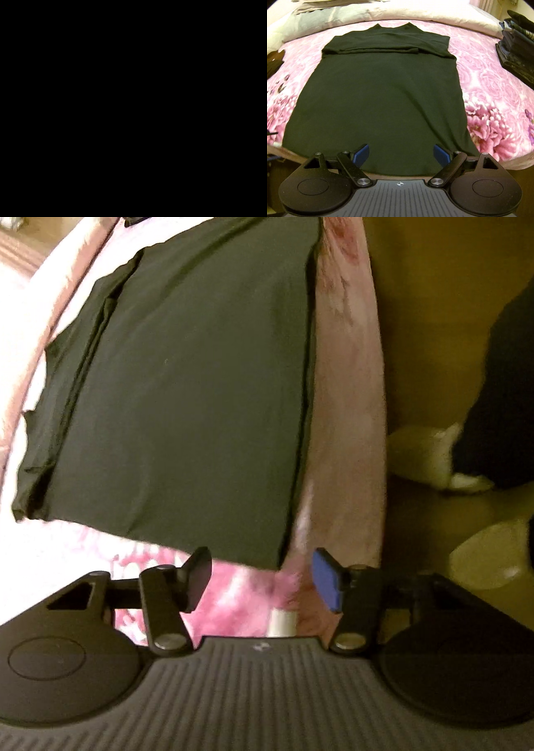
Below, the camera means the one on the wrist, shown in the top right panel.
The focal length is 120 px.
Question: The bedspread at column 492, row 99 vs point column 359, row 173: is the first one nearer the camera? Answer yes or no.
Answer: No.

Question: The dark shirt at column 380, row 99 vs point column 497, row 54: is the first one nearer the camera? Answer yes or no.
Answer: Yes.

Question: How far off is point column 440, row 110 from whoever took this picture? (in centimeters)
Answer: 26.7 cm.

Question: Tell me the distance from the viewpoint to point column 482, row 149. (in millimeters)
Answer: 241 mm.

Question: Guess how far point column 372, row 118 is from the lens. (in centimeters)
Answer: 25.9 cm.

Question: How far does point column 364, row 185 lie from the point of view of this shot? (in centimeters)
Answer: 5.3 cm.

